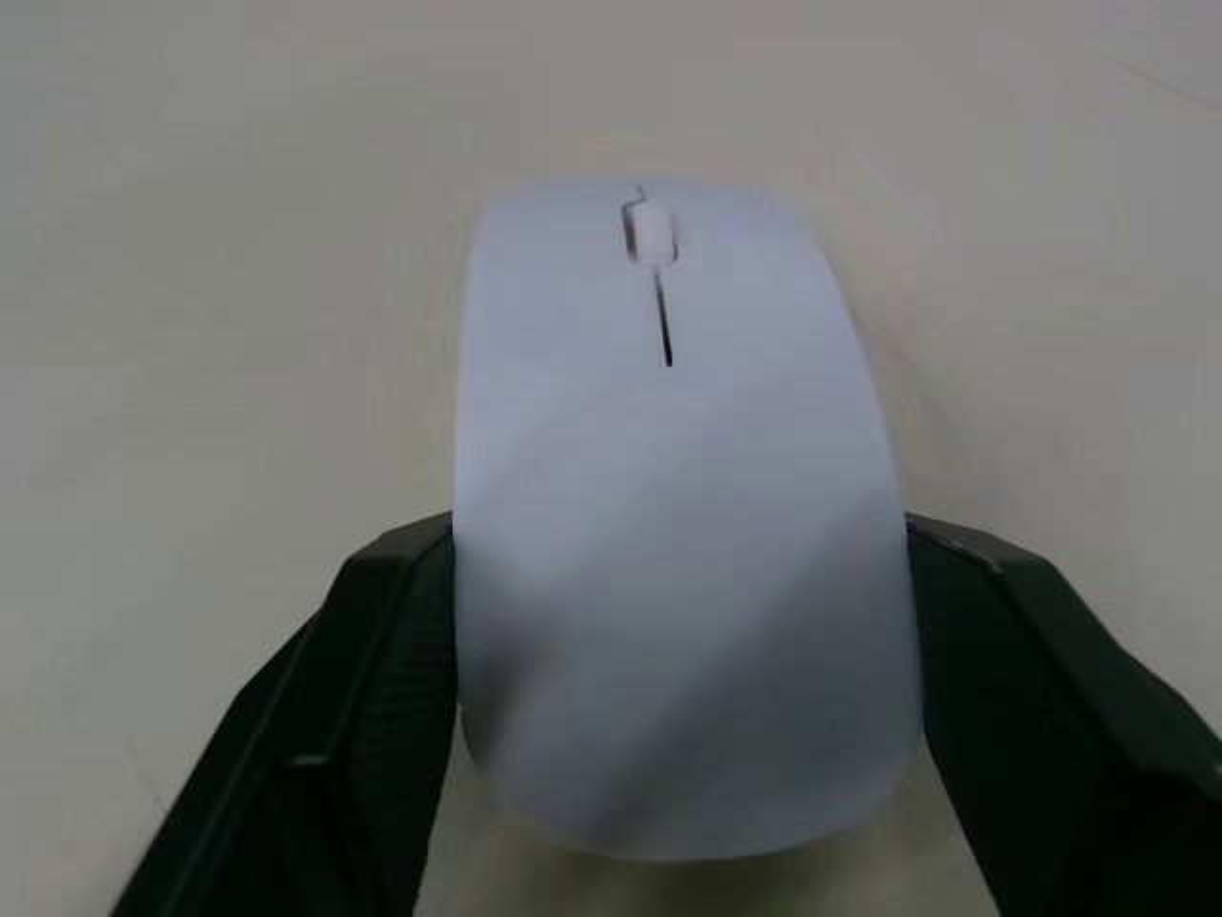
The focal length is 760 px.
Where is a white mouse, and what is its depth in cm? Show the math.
Position in the image: (690, 667)
Edges: (454, 527), (900, 508)
Apparent size = √((900 − 454)² + (527 − 508)²) = 446 px
Physical size ≈ 5.1 cm
Distance = focal length × physical size ÷ apparent size = 760 × 5.1 ÷ 446 = 8.7 cm
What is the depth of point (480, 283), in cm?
10.6
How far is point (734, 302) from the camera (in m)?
0.10
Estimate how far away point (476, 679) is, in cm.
8.2
